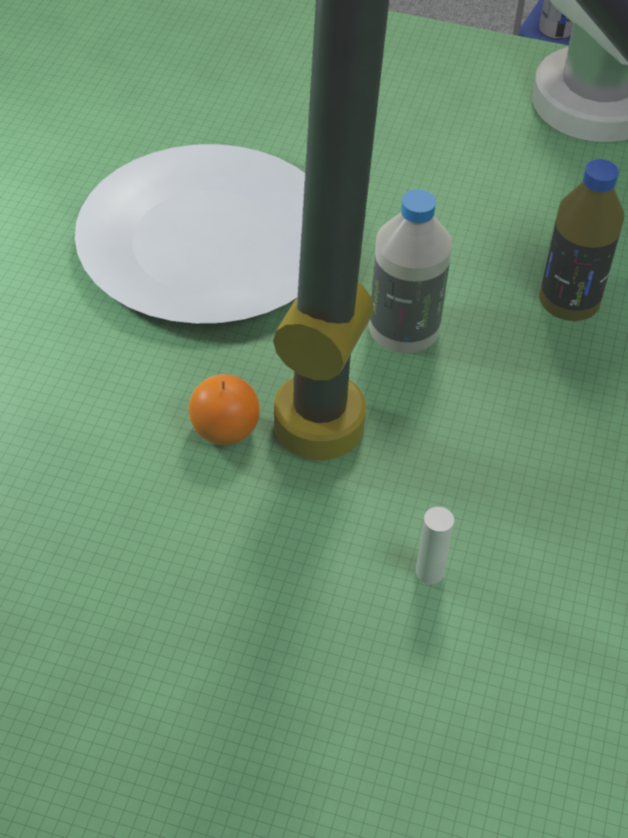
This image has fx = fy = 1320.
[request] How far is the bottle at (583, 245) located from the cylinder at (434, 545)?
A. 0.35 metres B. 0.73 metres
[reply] A
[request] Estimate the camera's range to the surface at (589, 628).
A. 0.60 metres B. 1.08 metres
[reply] B
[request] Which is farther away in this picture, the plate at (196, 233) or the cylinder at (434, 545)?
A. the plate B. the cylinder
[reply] A
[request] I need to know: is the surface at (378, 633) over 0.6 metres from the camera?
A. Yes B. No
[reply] A
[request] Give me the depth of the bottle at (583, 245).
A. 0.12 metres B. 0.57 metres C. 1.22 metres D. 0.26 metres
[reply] C
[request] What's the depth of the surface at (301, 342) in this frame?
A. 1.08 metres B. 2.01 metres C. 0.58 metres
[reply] A
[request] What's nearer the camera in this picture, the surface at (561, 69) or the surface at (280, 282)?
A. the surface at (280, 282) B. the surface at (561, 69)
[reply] A
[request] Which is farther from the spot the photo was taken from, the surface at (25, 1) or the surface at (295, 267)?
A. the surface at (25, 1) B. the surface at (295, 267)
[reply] A
